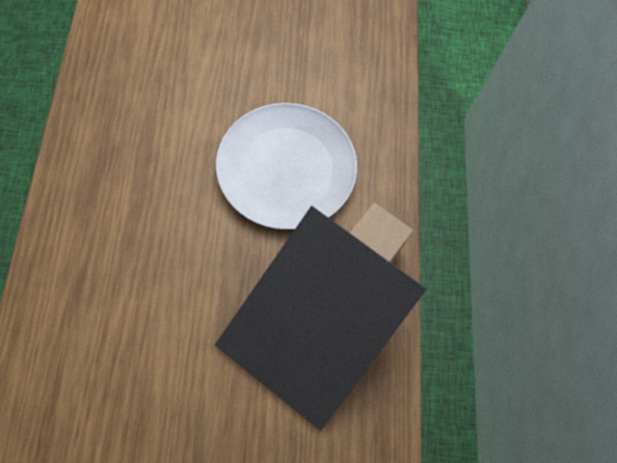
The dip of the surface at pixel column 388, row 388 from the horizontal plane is 0 degrees.
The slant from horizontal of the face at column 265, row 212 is 22 degrees.
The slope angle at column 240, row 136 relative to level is 24 degrees.
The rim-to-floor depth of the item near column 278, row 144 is 15 mm.
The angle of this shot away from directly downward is 21 degrees.
